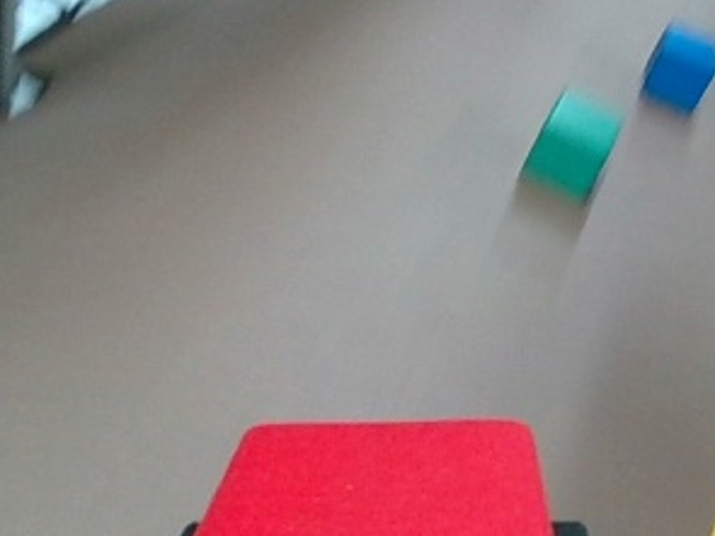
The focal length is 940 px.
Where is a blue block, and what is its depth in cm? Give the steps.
Pixel: (684, 61)
Opposite edges: (664, 102), (698, 35)
Size in pixels = sqrt((698 - 664)^2 + (102 - 35)^2) = 75 px
Actual size ≈ 6.5 cm
Depth = focal length * actual size / size in pixels = 940 * 6.5 / 75 = 81.5 cm
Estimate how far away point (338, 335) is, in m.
0.515
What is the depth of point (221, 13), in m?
0.718
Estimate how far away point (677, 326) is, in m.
0.617
